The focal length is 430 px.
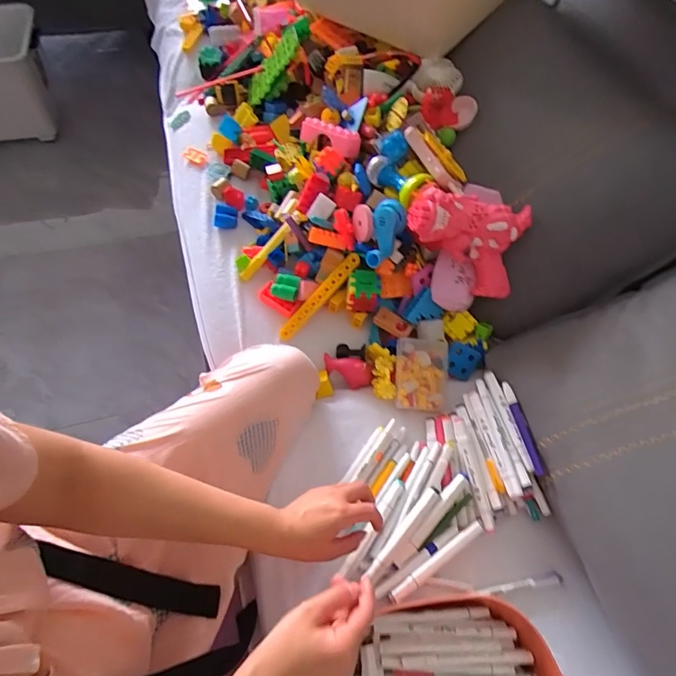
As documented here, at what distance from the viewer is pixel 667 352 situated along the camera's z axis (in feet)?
1.73

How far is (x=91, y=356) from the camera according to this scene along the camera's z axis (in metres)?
1.13

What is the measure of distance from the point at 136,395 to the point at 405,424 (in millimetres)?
745

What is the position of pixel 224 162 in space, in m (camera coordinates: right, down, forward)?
(-0.225, -0.347, 0.851)

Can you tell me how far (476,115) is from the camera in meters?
0.73

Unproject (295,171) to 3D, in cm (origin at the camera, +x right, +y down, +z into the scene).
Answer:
(-7.7, -30.0, 77.4)

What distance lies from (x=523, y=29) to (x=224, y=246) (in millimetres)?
599

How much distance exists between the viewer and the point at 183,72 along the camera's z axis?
1.02m

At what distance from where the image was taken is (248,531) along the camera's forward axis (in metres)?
0.45

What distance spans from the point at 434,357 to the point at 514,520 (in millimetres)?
252

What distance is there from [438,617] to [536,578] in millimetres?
159

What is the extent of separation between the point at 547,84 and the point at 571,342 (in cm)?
40.0

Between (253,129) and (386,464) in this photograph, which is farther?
(253,129)

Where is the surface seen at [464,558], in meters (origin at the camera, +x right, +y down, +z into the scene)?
(0.166, 0.290, 0.564)

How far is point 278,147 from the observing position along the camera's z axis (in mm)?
831

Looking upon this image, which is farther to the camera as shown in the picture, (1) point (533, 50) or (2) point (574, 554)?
(1) point (533, 50)

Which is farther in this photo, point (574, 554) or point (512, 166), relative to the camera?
point (512, 166)

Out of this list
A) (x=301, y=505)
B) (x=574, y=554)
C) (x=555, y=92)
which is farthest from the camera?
(x=555, y=92)

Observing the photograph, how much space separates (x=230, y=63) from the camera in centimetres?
95.9

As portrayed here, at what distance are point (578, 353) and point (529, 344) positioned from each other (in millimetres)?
72

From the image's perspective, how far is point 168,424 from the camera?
528mm

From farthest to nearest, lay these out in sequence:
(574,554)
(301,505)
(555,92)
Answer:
1. (555,92)
2. (574,554)
3. (301,505)

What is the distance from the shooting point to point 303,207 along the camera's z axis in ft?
2.31
